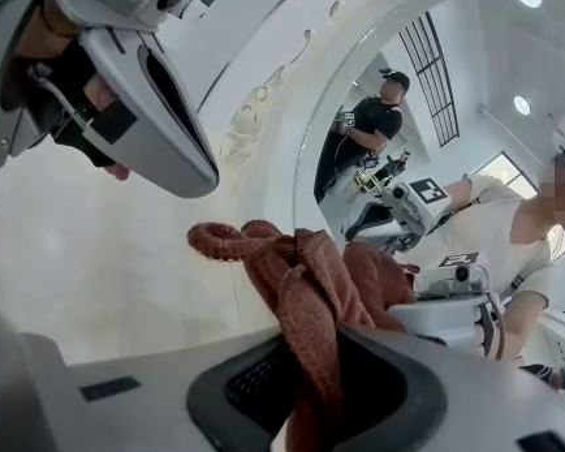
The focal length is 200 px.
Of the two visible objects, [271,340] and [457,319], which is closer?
[271,340]

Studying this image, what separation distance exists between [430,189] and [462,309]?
213 millimetres

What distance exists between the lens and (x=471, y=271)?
0.14 meters

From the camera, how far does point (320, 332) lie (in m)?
0.09

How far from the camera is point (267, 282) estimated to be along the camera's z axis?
0.329 feet

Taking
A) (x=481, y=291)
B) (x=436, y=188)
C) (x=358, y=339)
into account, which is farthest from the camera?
(x=436, y=188)

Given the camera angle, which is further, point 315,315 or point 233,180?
point 233,180

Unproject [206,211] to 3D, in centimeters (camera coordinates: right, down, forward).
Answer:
(-12.1, -2.2, 31.3)

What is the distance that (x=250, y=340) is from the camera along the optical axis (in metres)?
0.09

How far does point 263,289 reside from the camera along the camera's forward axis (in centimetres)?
10.1

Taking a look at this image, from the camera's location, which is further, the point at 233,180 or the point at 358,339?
the point at 233,180

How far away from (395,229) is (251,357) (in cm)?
24.2

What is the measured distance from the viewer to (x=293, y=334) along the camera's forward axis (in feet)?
0.28

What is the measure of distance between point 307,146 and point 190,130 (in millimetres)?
138

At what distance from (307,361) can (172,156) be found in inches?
4.66

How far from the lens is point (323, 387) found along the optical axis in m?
0.07

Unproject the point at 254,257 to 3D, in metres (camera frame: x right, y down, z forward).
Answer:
(-0.015, 0.017, 0.107)

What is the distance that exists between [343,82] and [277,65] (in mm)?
145

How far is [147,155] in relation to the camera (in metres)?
0.09

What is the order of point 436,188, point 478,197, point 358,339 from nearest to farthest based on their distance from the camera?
point 358,339 → point 436,188 → point 478,197

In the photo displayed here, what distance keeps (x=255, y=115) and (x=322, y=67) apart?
4.55 inches

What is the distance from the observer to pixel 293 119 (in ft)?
0.68

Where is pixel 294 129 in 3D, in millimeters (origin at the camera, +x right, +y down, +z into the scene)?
(11, -108, 207)
